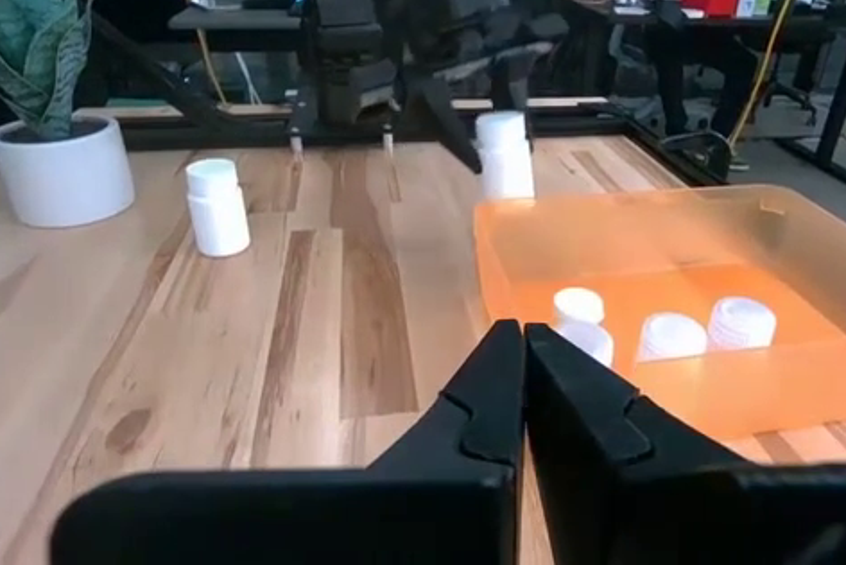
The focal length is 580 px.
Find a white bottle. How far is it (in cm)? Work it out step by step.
Location: (215, 198)
Endpoints: (209, 161), (225, 254)
Apparent size = √((225 - 209)² + (254 - 161)²) = 94 px
True size ≈ 7.5 cm
Depth = focal length · true size / apparent size = 580 · 7.5 / 94 = 46.3 cm
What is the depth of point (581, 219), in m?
0.437
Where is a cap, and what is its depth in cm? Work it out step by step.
Location: (578, 304)
Endpoints: (554, 305), (603, 305)
Apparent size = 603 - 554 = 49 px
True size ≈ 2.6 cm
Depth = focal length · true size / apparent size = 580 · 2.6 / 49 = 30.8 cm
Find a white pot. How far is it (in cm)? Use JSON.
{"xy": [67, 180], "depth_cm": 48.3}
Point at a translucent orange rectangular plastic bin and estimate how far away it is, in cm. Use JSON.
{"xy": [669, 250], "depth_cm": 46.2}
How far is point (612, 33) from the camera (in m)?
2.609
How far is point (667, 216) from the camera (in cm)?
44.9
